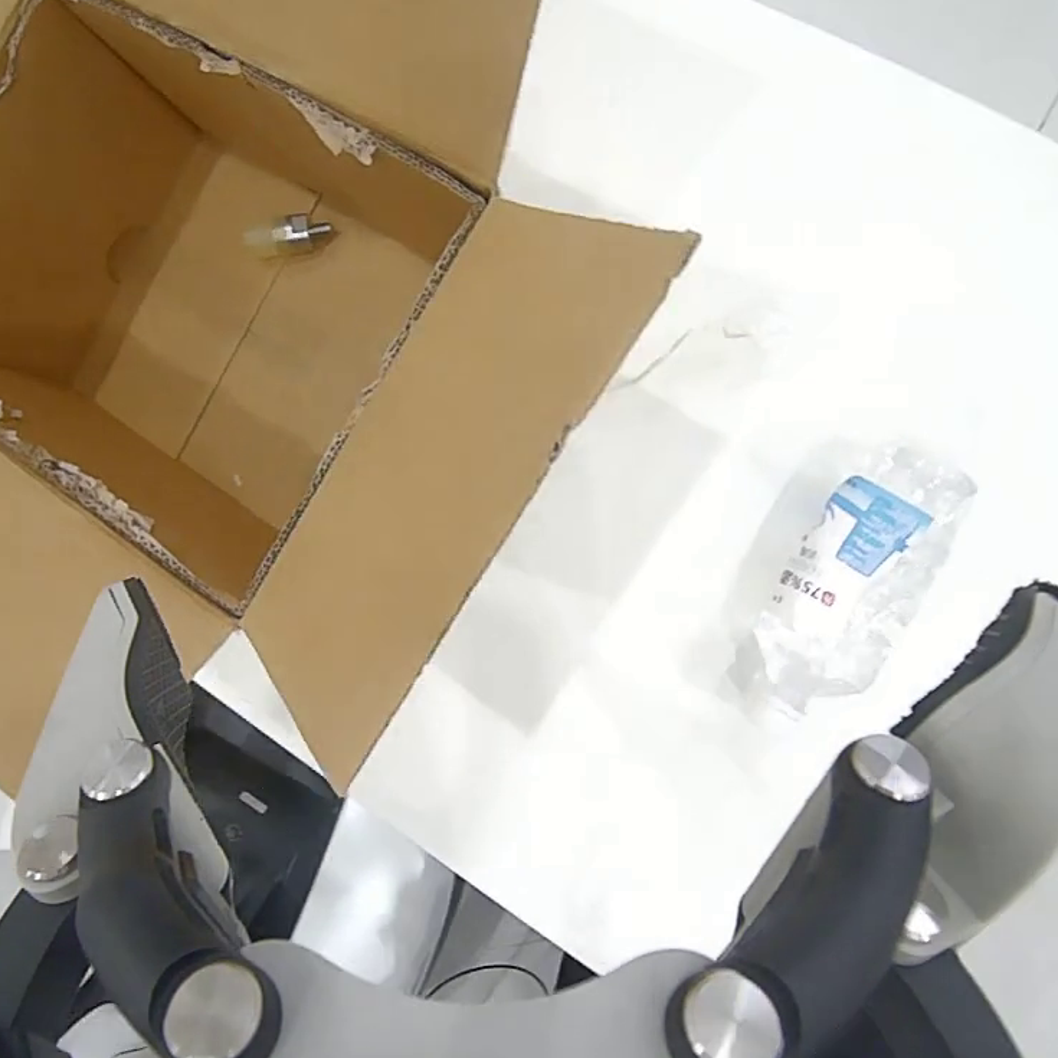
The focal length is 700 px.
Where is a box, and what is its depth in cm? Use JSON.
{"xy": [279, 0], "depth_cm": 30.7}
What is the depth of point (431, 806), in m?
0.484
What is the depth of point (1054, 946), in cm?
89.9
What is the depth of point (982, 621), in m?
0.405
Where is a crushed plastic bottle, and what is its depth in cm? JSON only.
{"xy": [855, 580], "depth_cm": 37.4}
